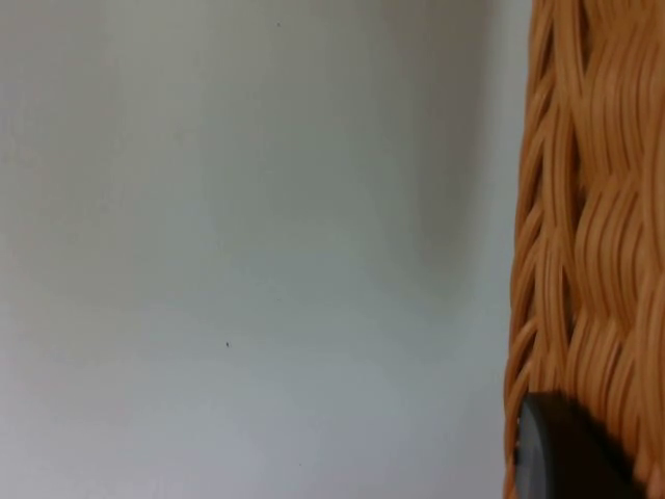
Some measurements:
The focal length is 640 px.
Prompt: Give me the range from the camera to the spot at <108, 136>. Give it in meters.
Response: 0.239 m

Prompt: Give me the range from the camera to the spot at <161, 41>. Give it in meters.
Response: 0.242 m

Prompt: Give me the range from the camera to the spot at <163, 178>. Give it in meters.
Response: 0.250 m

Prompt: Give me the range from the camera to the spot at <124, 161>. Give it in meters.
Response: 0.243 m

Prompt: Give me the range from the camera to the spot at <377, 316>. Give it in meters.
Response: 0.308 m

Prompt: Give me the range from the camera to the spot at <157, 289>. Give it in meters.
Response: 0.257 m

